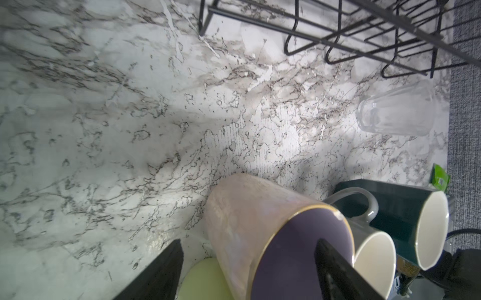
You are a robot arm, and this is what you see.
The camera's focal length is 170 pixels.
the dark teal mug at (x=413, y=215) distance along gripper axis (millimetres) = 67
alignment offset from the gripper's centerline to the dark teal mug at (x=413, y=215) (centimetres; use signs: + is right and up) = [17.6, -4.6]
